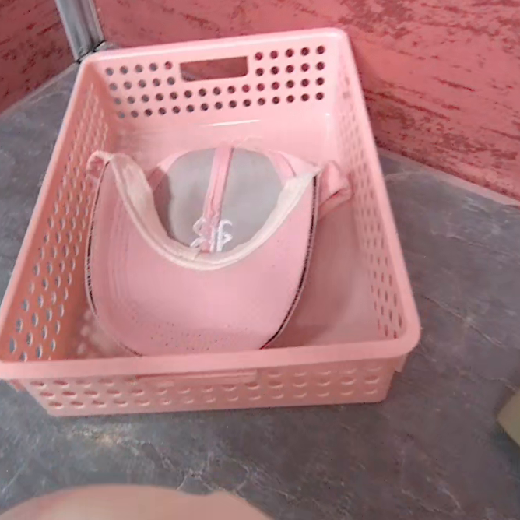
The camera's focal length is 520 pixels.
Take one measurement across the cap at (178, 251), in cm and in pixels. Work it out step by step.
Actual size ~ 16.1 cm
Endpoints: (88, 251), (310, 251)
Apparent size = 310 - 88 = 222 px
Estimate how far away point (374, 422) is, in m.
0.348
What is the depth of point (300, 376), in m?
0.321
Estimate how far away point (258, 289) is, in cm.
38.4
